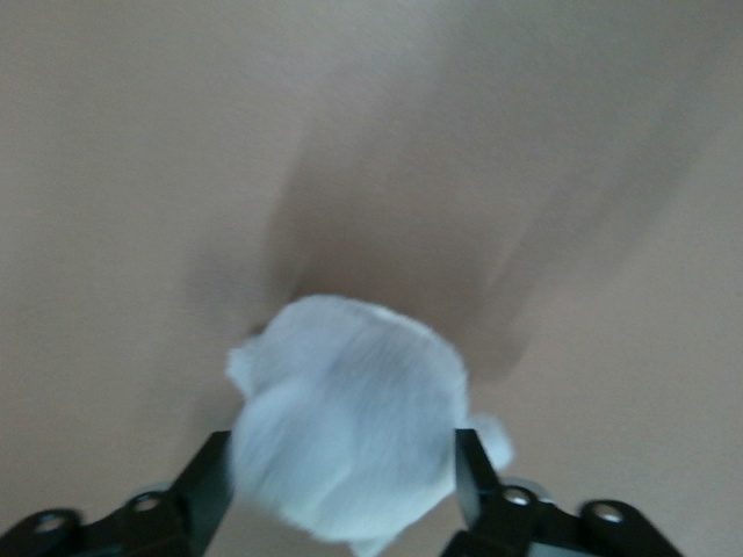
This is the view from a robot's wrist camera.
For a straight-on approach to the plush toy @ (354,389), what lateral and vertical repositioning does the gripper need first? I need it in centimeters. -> 0.4 right; 2.7 up
